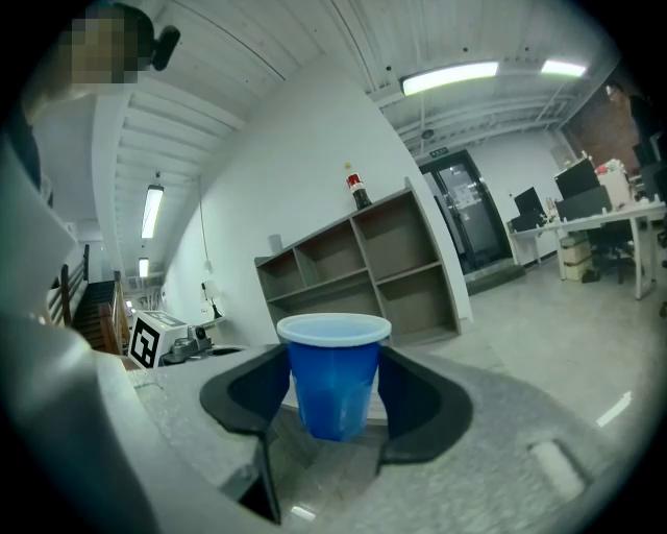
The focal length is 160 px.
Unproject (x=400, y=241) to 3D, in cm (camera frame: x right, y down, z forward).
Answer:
(28.8, -11.2, 64.2)

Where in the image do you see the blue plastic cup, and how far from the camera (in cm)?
(335, 374), 7.1 cm

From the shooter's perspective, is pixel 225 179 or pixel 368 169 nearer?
pixel 368 169

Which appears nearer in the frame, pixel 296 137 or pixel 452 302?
pixel 452 302

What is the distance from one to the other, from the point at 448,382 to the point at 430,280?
2.181ft

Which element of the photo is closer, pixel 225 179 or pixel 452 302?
pixel 452 302

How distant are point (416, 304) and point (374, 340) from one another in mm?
660

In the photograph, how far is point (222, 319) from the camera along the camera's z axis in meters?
1.238

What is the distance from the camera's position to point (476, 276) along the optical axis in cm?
233.6

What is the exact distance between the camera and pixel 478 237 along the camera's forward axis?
2.384 m

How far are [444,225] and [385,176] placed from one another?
1.118ft

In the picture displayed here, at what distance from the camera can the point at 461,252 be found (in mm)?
2600

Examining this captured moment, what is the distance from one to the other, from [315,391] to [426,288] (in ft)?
2.200

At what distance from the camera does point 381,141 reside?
629mm

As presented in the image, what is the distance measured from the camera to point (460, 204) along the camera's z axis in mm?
2495

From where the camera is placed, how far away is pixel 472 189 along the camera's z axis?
2.326 m

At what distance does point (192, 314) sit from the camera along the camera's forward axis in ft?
6.252

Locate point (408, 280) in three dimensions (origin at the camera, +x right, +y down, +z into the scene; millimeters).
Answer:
(321, 55, 641)
